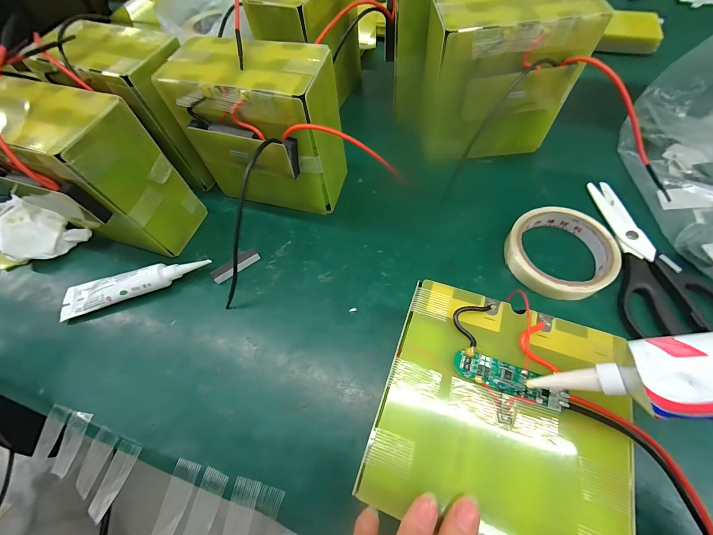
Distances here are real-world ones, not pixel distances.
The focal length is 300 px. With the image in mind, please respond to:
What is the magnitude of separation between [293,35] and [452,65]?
17.5 centimetres

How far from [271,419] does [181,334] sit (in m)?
0.126

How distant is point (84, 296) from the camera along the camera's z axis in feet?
1.035

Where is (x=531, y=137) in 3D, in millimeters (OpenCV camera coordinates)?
(206, -154, 355)

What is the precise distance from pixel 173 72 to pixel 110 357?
0.267 meters

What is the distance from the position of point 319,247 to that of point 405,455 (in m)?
0.221

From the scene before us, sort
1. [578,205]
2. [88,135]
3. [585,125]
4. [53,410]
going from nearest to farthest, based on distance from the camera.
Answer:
[88,135] → [53,410] → [578,205] → [585,125]

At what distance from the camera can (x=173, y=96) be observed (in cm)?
26.4

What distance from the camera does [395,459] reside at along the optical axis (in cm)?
17.3

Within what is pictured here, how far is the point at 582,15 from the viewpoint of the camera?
0.820ft

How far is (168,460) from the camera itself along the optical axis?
0.243 meters

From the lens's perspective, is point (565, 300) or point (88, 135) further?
point (565, 300)

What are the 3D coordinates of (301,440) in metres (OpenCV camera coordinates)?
(-0.045, 0.142, 0.246)

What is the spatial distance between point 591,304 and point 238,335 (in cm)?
33.9

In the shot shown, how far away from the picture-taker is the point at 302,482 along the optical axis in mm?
231

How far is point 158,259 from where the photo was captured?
13.54 inches

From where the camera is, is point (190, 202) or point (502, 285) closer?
point (502, 285)

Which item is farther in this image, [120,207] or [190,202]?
[190,202]

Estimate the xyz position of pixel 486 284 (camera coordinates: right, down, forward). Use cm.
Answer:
(12.9, 1.7, 29.9)

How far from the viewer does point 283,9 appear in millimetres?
306

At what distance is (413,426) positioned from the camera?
18.1cm

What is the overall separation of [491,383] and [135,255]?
1.266 ft

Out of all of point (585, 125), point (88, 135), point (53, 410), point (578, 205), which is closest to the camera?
point (88, 135)
